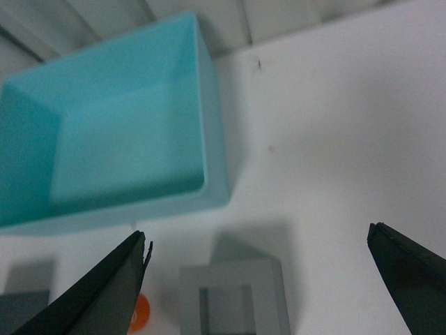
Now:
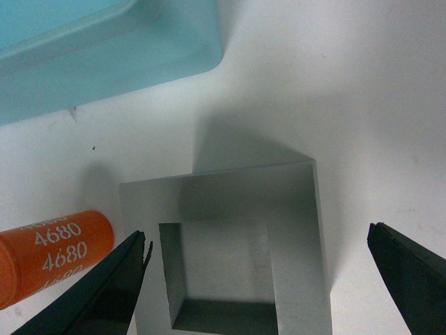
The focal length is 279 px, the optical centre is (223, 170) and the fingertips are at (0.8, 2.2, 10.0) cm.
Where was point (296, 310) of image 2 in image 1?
[267, 331]
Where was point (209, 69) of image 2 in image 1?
[221, 206]
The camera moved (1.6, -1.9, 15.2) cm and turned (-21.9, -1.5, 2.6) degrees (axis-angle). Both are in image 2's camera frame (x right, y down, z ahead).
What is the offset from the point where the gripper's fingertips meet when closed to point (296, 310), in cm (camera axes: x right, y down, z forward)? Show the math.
In image 1: (267, 331)
Lens distortion: small
Without the rotation = (267, 331) rotated by (21.9, 1.5, -2.6) degrees = (273, 208)
Disparity in y = 208 − 310 = -102 px
Pixels from centre = 208 − 170 = 38 px
Depth = (focal length × move down − pixels from centre × move ahead) ÷ disparity = (279 × (-1.9) − 38 × 15.2) ÷ (-102) = (-530.1 − 577.6) ÷ (-102) = -1107.7 ÷ (-102) = 10.9 cm
Right of the camera = (x − centre x) × depth ÷ focal length = (296 − 223) × 10.9 ÷ 279 = 2.9 cm
Down from the camera = (y − centre y) × depth ÷ focal length = (310 − 170) × 10.9 ÷ 279 = 5.5 cm
Offset = (right, down, depth) − fingertips = (2.9, 5.5, 10.9) − (0.8, 2.2, 10.0) = (2.1, 3.3, 0.9) cm
Between the fingers? no
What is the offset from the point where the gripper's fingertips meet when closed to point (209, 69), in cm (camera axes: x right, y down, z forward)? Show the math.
In image 1: (221, 206)
Lens distortion: small
Without the rotation = (221, 206) rotated by (21.9, 1.5, -2.6) degrees = (228, 98)
Disparity in y = 98 − 69 = 29 px
Pixels from centre = 98 − 170 = -72 px
Depth = (focal length × move down − pixels from centre × move ahead) ÷ disparity = (279 × (-1.9) − (-72) × 15.2) ÷ 29 = (-530.1 − (-1094.4)) ÷ 29 = 564.3 ÷ 29 = 19.5 cm
Right of the camera = (x − centre x) × depth ÷ focal length = (209 − 223) × 19.5 ÷ 279 = -1.0 cm
Down from the camera = (y − centre y) × depth ÷ focal length = (69 − 170) × 19.5 ÷ 279 = -7.1 cm
Offset = (right, down, depth) − fingertips = (-1.0, -7.1, 19.5) − (0.8, 2.2, 10.0) = (-1.8, -9.3, 9.5) cm
Between the fingers? no
